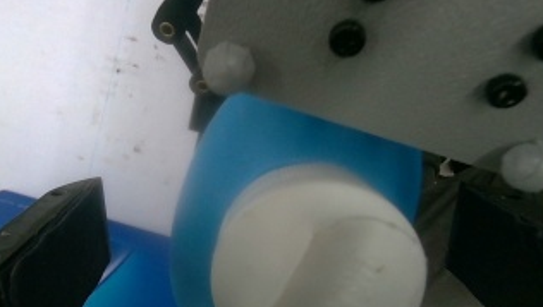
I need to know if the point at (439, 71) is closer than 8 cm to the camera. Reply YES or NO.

YES

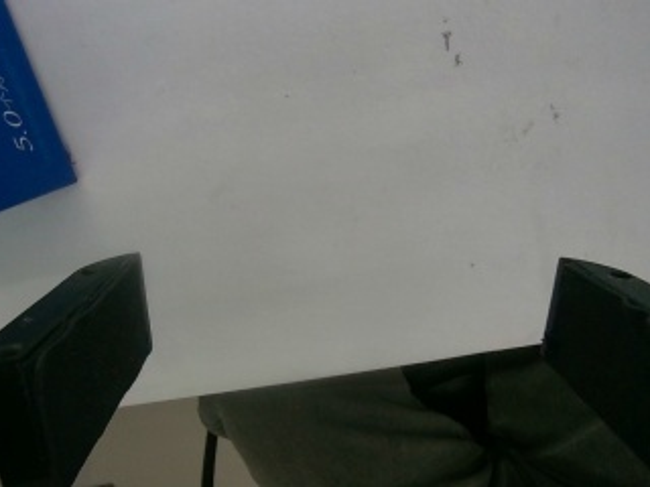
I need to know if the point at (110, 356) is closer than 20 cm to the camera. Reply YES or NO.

YES

